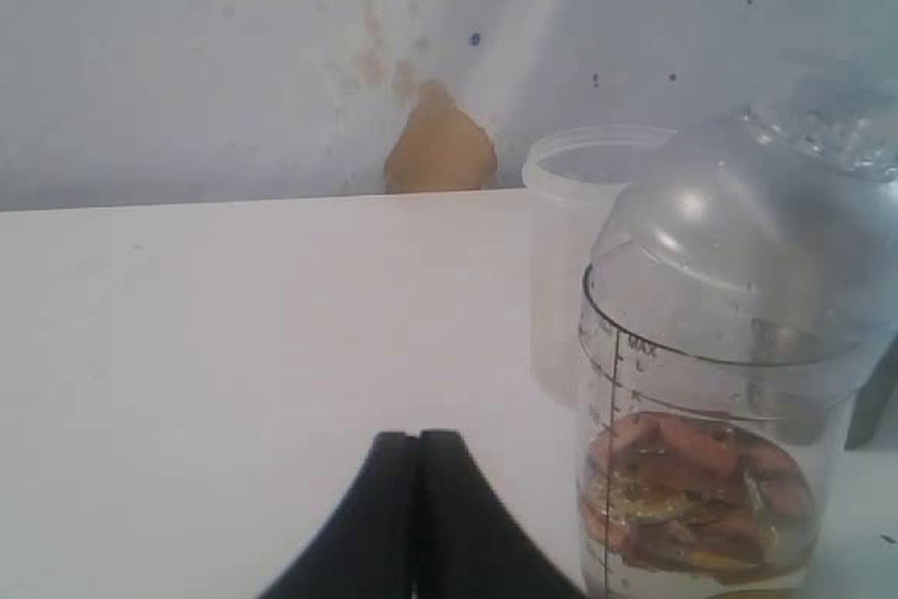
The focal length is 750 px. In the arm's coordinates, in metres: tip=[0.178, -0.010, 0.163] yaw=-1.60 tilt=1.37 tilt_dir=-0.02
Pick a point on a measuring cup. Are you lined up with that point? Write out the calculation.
Measuring cup: pixel (714, 444)
Going straight down, the gripper lands: below the image
Gap right in the image ≈ 0.092 m
Gap up in the image ≈ 0.090 m
Image right, in the arm's axes = (cos(yaw), sin(yaw)) = (cos(-1.60), sin(-1.60)) = (-0.029, -1.000)
Image up, in the arm's axes = (-sin(yaw), cos(yaw)) = (1.000, -0.029)
Move = gap right × image right + gap up × image up = 0.092 × (-0.029, -1.000) + 0.090 × (1.000, -0.029) = (0.087, -0.095) m
Target = tip + move = (0.178, -0.010) + (0.087, -0.095) = (0.265, -0.105) m
Distance to move = √(0.087² + (-0.095)²) = 0.129 m
Lined up (within 0.02 m)? 0.129 ≥ 0.02, so no
